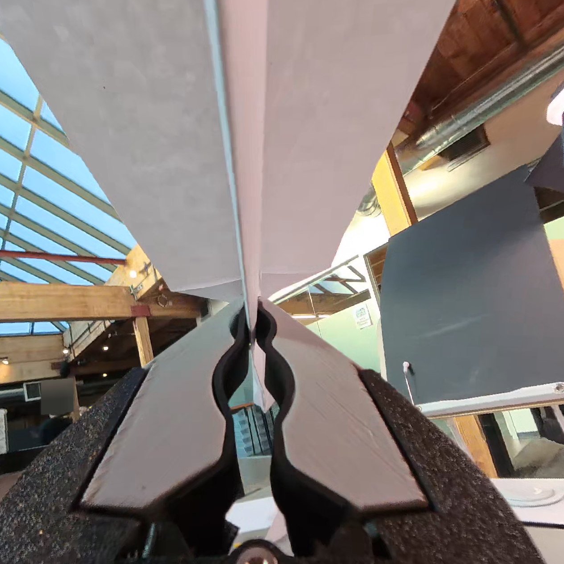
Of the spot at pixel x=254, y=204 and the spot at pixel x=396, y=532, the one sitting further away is the spot at pixel x=254, y=204.
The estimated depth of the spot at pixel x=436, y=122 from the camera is 3256 mm.
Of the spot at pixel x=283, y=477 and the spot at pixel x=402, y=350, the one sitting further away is the spot at pixel x=402, y=350.
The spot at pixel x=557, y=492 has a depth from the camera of 505 mm.
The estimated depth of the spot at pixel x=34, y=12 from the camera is 70 mm.
